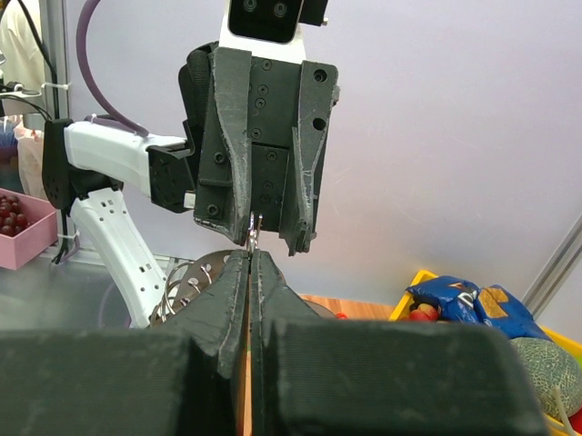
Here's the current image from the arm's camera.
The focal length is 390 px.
Between point (100, 348) and point (376, 51), the one closer to the camera is point (100, 348).
The picture puts point (509, 162) at a depth of 76.8 cm.
Point (418, 119) has a depth from the camera of 70.8 cm.
